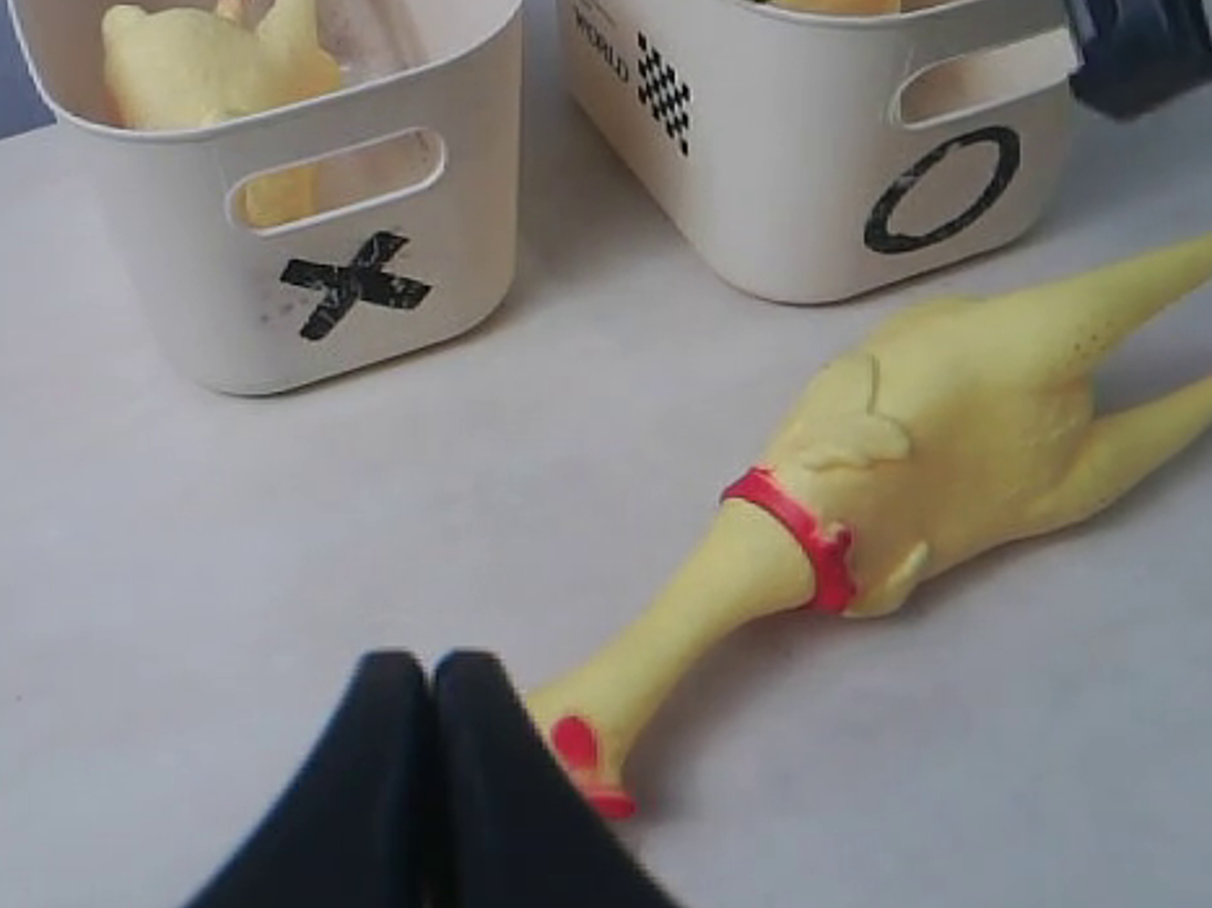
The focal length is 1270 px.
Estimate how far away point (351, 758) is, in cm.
9.3
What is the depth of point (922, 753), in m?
0.40
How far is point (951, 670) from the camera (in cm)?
41.8
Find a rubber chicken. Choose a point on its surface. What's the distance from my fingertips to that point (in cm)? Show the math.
Where the fingertips would meet: at (436, 741), depth ≈ 12.0 cm
Rubber chicken: at (951, 439), depth ≈ 39.3 cm
Forward = object depth − fingertip depth = 39.3 − 12.0 = 27.3 cm
Right of the fingertips ≈ 16.1 cm
Down from the fingertips ≈ -2.0 cm
Total distance = √(forward² + right² + down²) = √(27.3² + 16.1² + (-2.0)²) = 31.8 cm
